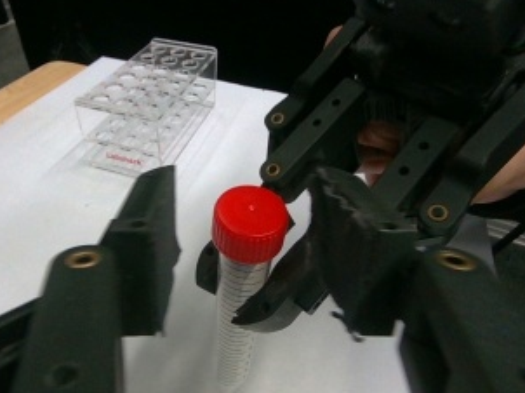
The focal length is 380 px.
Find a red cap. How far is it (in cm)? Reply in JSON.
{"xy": [249, 214], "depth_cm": 10.5}
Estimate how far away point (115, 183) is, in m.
0.358
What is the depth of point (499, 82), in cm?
11.8
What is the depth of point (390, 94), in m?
0.141
